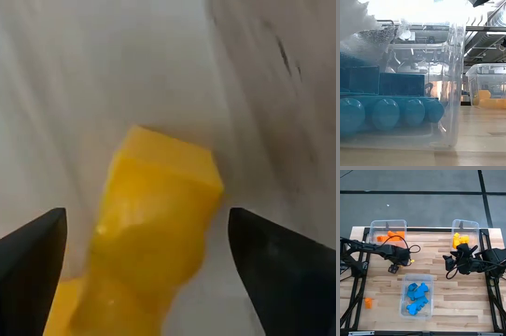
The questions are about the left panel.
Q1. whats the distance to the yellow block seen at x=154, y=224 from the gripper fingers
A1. 24 mm

